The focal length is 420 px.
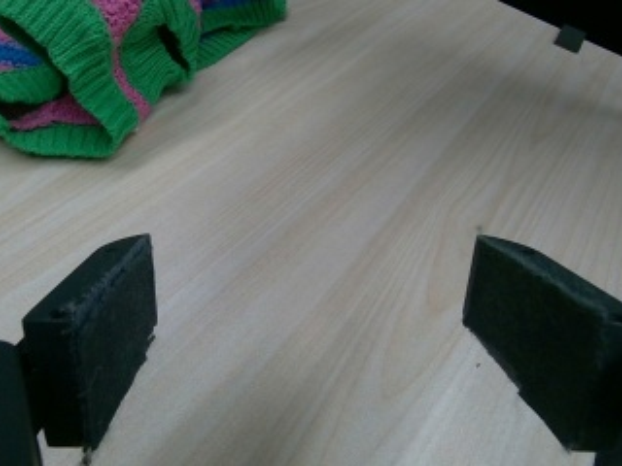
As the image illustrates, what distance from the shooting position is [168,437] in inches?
4.84

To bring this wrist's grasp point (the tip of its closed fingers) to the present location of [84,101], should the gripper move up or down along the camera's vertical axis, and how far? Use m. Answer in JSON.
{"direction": "up", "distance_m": 0.060}

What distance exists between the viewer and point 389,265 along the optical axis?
0.603 ft

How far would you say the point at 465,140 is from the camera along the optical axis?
0.253 meters

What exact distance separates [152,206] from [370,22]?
9.36 inches

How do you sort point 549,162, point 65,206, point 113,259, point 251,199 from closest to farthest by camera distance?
point 113,259 → point 65,206 → point 251,199 → point 549,162

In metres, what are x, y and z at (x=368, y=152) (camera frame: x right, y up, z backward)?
(0.030, 0.043, -0.227)

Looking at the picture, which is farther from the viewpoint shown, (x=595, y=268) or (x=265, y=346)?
(x=595, y=268)

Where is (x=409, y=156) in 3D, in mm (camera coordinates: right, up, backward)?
(52, 41, -233)

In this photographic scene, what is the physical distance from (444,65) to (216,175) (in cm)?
20.0

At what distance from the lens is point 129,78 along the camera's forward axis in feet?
0.593

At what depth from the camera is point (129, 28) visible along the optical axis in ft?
0.556

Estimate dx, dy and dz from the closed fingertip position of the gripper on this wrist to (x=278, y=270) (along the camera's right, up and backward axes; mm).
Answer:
(-13, -8, -55)

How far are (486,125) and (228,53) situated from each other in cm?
16.5

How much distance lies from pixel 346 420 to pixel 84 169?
0.146 meters

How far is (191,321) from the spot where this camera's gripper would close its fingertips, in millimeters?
58

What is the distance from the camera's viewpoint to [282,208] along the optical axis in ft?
0.619

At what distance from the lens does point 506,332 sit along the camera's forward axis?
0.087 m

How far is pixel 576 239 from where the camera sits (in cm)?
22.2

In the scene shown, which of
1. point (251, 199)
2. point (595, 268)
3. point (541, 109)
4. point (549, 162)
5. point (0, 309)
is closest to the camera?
point (0, 309)

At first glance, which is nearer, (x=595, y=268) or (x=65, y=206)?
(x=65, y=206)

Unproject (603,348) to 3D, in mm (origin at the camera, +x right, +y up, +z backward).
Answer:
(43, -17, -67)

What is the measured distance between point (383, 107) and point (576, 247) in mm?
125

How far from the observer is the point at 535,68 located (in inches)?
13.18

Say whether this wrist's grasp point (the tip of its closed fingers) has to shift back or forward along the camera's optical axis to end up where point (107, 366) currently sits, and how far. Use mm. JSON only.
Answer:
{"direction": "back", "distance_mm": 42}

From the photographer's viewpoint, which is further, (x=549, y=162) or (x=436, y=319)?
(x=549, y=162)

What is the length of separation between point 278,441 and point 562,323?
0.301 feet
